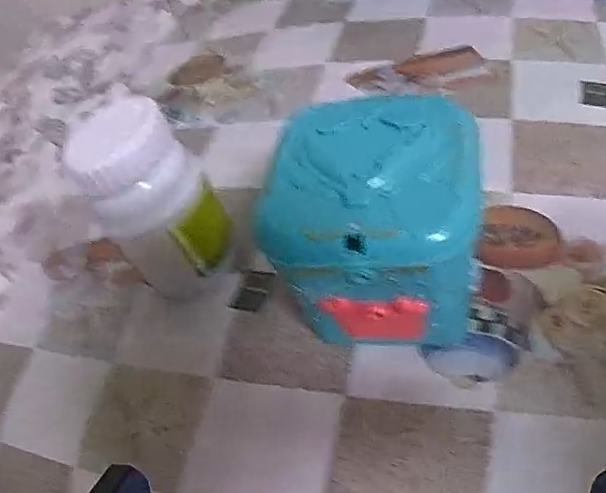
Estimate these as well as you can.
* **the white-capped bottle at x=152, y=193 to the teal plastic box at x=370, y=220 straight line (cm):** 11
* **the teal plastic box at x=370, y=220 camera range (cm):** 18
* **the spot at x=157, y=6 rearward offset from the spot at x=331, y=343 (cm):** 31
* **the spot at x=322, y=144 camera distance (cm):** 21
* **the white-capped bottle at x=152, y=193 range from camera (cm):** 25
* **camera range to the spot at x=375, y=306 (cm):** 21
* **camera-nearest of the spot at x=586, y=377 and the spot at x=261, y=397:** spot at x=586, y=377
